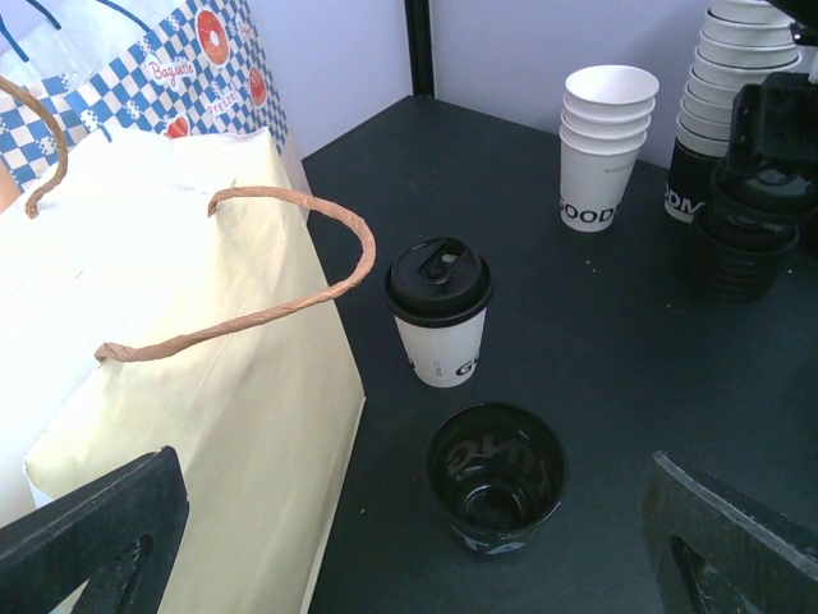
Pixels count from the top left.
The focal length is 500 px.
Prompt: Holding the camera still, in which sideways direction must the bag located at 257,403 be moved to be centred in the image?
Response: right

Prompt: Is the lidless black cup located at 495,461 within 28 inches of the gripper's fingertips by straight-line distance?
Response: Yes.

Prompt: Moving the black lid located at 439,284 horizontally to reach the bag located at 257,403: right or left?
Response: left

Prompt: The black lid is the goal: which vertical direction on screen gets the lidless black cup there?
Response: up

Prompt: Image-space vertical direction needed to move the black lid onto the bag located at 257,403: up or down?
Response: down

